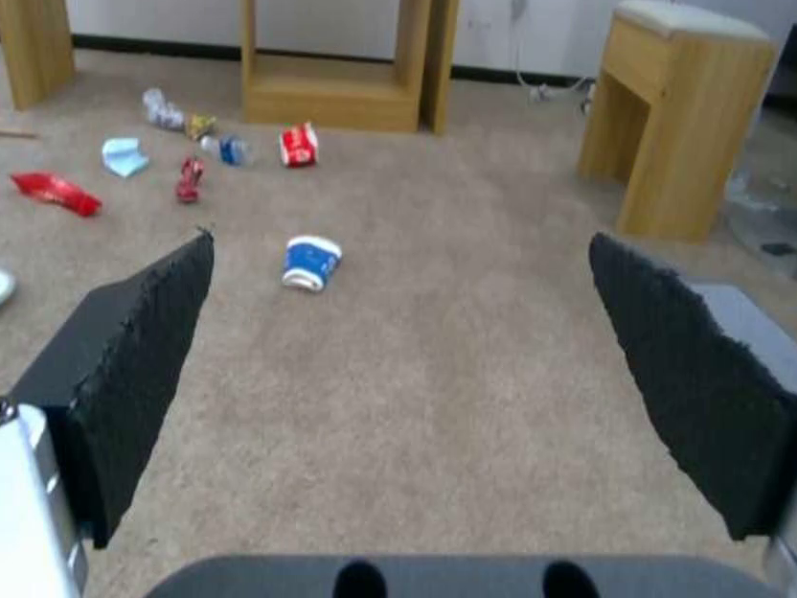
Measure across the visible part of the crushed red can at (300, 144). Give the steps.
Physical size ≈ 10.9 cm
Edge pixels: (279, 148), (317, 142)
Size in pixels = sqrt((317 - 279)^2 + (148 - 142)^2) = 38 px
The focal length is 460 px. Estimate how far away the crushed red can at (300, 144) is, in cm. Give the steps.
Distance = focal length * physical size / size in pixels = 460 * 10.9 / 38 = 131.9 cm
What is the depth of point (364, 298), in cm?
89.9
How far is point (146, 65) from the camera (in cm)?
184.1
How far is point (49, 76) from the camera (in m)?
1.540
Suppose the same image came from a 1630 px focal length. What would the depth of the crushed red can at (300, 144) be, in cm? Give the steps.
Distance = focal length * physical size / size in pixels = 1630 * 10.9 / 38 = 467.6 cm
